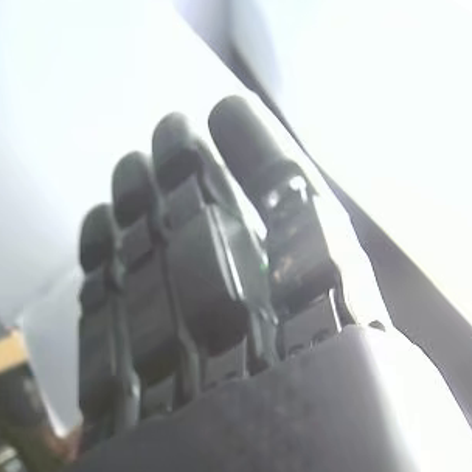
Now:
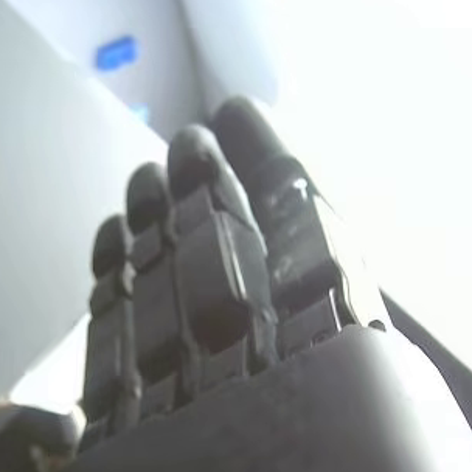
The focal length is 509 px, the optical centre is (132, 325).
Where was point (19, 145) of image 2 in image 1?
[47, 48]
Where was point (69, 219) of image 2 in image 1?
[101, 139]
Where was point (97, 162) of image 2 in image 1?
[136, 75]
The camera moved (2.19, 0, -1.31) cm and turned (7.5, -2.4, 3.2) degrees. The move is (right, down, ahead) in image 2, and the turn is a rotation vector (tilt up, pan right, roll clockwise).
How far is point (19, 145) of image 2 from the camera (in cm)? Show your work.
Same point in image 1: (47, 48)
Lens distortion: small
Corrected for the turn = (47, 48) rotated by (-7.5, 2.4, -3.2) degrees = (61, 135)
Disparity in x = 61 - 19 = 42 px
Pixels from centre = 61 - 132 = -71 px
Depth = (focal length × move right - pixels from centre × move ahead) / disparity = (509 × 2.19 - (-71) × (-1.31)) / 42 = (1114.71 - 93.01) / 42 = 1021.7 / 42 = 24.3 cm
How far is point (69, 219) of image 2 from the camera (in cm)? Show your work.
Same point in image 1: (101, 139)
Lens distortion: small
Corrected for the turn = (101, 139) rotated by (-7.5, 2.4, -3.2) degrees = (115, 213)
Disparity in x = 115 - 69 = 46 px
Pixels from centre = 115 - 132 = -17 px
Depth = (focal length × move right - pixels from centre × move ahead) / disparity = (509 × 2.19 - (-17) × (-1.31)) / 46 = (1114.71 - 22.27) / 46 = 1092.44 / 46 = 23.7 cm
